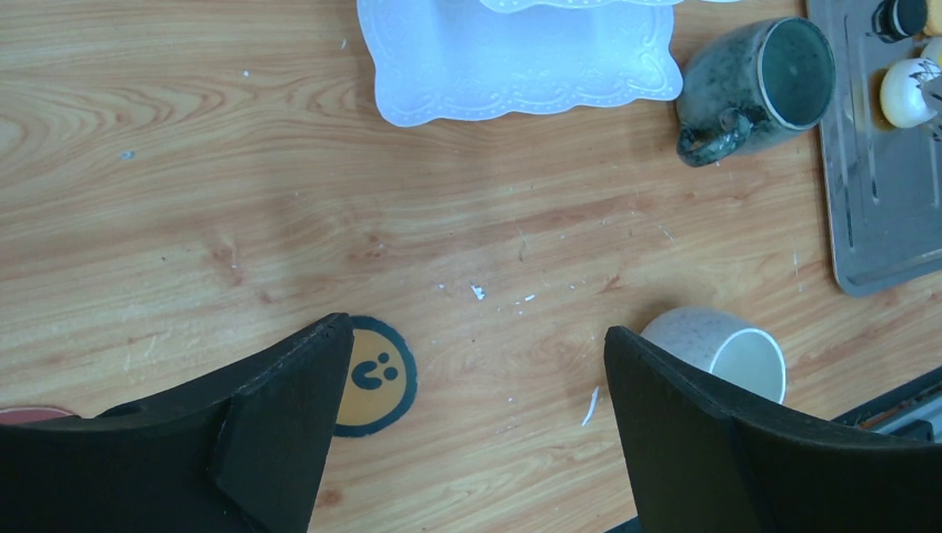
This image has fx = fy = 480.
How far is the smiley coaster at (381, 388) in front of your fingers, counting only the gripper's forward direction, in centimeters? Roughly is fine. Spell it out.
Seven centimetres.

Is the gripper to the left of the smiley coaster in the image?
Nope.

